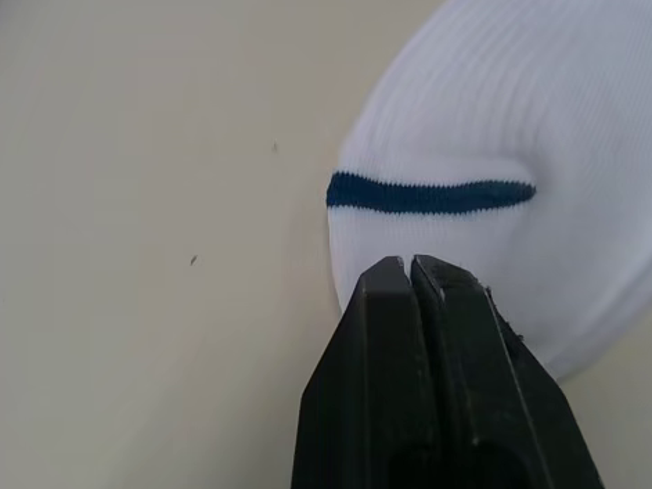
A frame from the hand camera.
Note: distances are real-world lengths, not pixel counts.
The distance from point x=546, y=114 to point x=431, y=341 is 0.07 meters.
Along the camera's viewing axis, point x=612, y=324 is 0.10 meters out.
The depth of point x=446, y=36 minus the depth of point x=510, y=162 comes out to 0.02 meters.
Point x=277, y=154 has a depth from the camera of 0.13 meters.
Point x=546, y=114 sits 0.12 meters from the camera.
